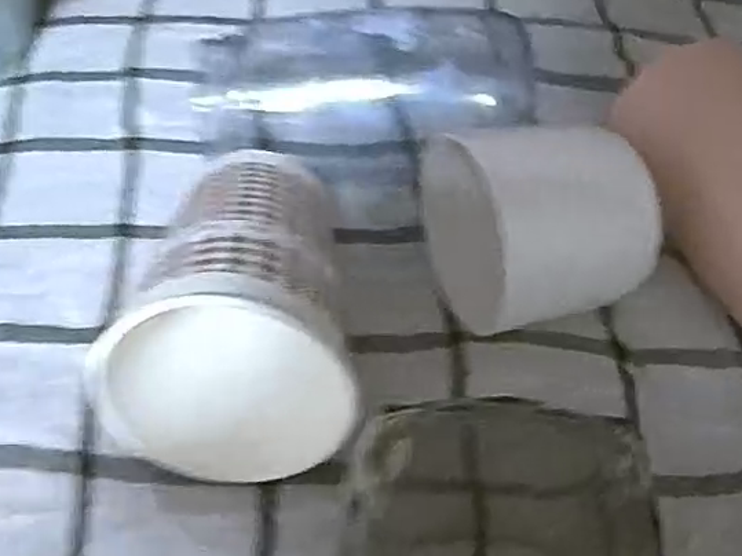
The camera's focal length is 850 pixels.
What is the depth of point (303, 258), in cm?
23.8
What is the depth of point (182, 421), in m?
0.241
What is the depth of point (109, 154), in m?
0.345
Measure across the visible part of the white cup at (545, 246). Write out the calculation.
Physical size ~ 6.1 cm
Opposite edges: (532, 129), (553, 317)
Size in pixels = sqrt((553 - 532)**2 + (317 - 129)**2) = 189 px
